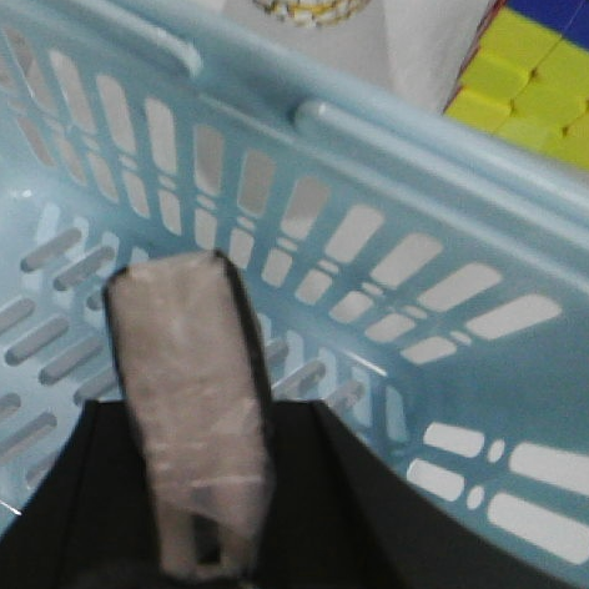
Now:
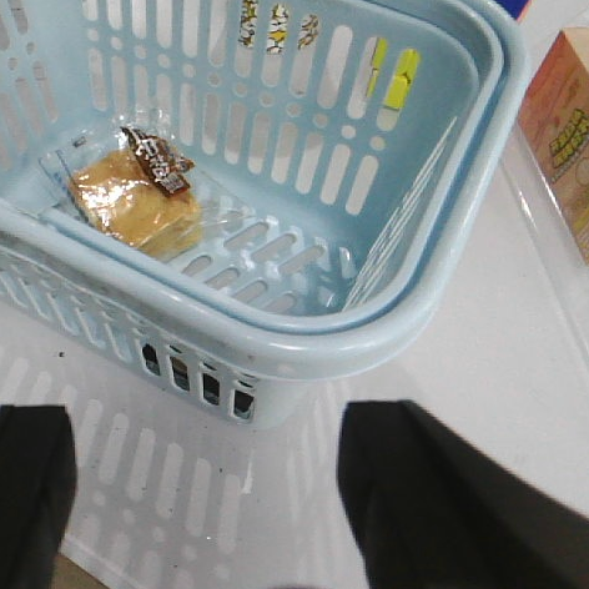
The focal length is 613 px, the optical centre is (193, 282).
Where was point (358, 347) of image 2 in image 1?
out of view
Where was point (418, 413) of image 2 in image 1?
on the gripper
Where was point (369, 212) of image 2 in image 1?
[434, 374]
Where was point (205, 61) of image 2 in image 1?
[191, 183]
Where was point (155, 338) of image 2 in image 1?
out of view
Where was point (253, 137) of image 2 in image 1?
[269, 261]
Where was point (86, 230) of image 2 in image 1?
out of view
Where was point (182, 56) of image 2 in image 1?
[156, 165]
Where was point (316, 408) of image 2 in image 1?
out of view
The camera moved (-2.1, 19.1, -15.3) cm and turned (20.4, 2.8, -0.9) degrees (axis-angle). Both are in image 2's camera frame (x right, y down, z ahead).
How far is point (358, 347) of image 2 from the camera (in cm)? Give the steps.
Match in image 1: out of view, so can't triangulate
Depth by eye: about 20.2 cm
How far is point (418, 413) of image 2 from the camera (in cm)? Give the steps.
Match in image 1: it moves with the camera, so can't triangulate
Depth by eye: about 10.5 cm
